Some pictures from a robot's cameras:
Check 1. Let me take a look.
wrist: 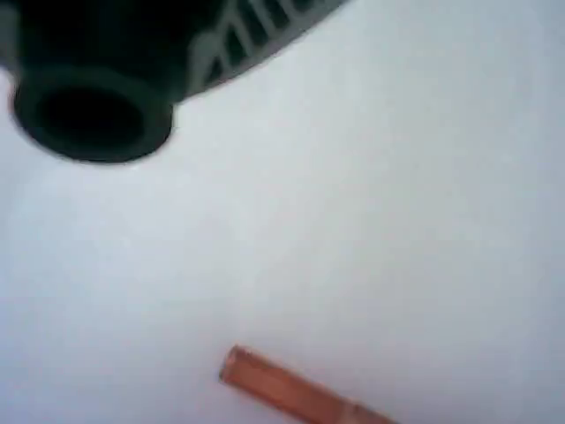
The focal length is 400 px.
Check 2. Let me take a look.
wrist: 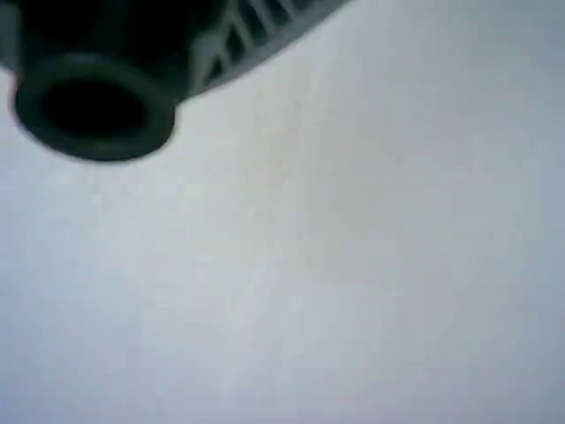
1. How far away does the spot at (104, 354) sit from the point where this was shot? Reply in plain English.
Roughly 27.0 cm from the viewpoint.
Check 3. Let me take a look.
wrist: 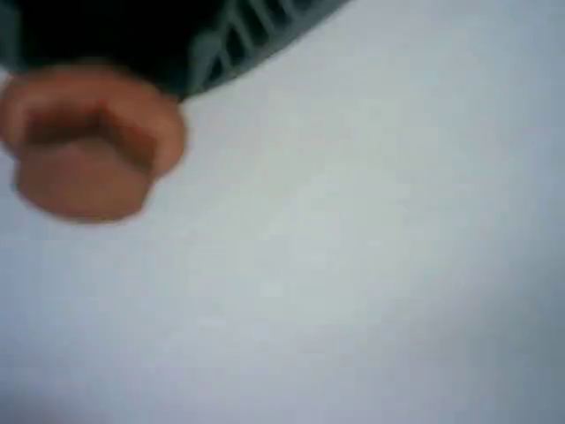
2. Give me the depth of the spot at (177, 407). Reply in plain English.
I'd estimate 20.4 cm.
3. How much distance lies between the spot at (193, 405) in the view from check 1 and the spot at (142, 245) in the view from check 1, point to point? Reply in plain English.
Looks like 9.5 cm.
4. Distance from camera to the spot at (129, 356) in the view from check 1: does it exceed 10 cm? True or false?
true
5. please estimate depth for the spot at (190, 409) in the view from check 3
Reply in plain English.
Its depth is about 20.3 cm.
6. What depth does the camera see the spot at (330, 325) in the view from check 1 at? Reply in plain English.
22.2 cm from the camera.
